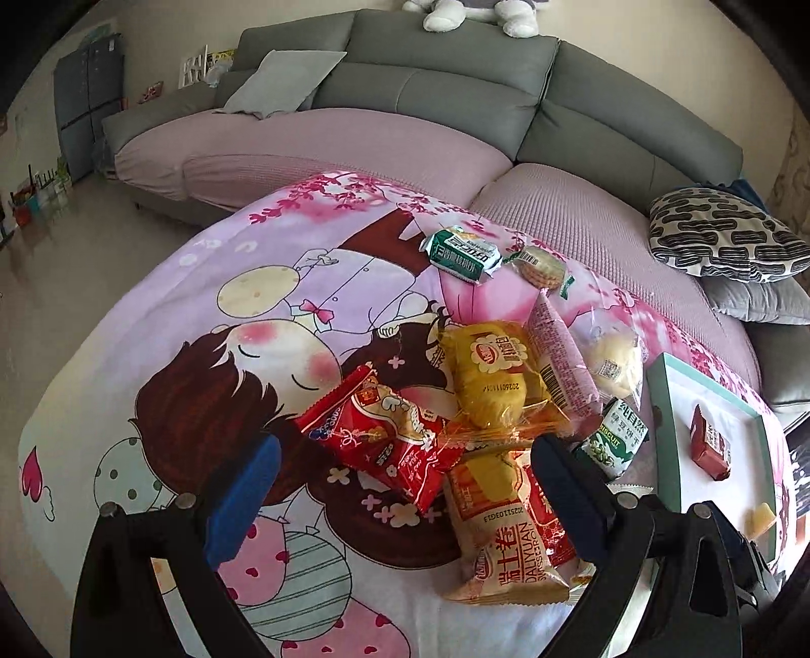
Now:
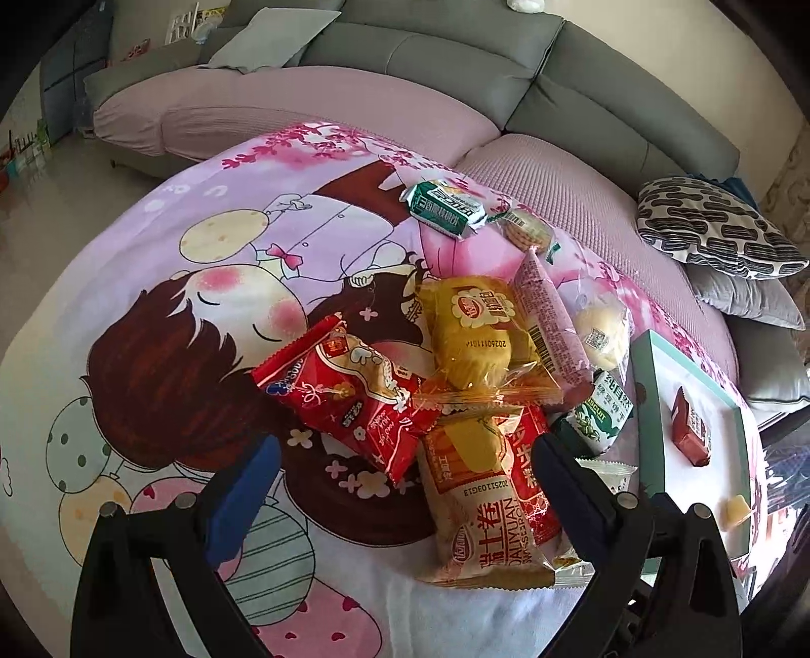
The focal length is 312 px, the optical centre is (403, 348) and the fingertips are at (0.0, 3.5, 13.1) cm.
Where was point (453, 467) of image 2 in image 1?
[475, 497]
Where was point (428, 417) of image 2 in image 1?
[452, 455]
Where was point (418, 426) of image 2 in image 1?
[444, 463]
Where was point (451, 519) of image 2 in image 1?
[473, 542]
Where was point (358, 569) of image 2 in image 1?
[390, 589]
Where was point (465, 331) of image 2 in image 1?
[483, 376]
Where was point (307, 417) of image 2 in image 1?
[345, 458]
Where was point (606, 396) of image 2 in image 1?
[620, 423]
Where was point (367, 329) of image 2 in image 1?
[396, 376]
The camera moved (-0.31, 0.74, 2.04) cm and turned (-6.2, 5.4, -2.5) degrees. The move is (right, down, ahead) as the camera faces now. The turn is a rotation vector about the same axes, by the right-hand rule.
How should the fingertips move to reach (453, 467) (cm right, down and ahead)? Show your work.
In image 1: (475, 497)
Lens distortion: too large to triangulate
Depth by eye ≈ 13.0 cm
Right of the camera ≈ 2.2 cm
Down from the camera ≈ 5.3 cm
From the fingertips = (right, down, depth) - fingertips = (2.2, 5.3, 13.0) - (0.0, 3.5, 13.1) = (2.2, 1.8, -0.1) cm
Between the fingers? maybe
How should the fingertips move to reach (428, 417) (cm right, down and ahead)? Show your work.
In image 1: (452, 455)
Lens distortion: too large to triangulate
Depth by eye ≈ 14.5 cm
Right of the camera = (x - centre x) * depth / focal length = (428 - 403) * 14.5 / 312 = 1.2 cm
Down from the camera = (y - centre y) * depth / focal length = (417 - 348) * 14.5 / 312 = 3.2 cm
From the fingertips = (right, down, depth) - fingertips = (1.2, 3.2, 14.5) - (0.0, 3.5, 13.1) = (1.2, -0.3, 1.4) cm
Between the fingers? maybe
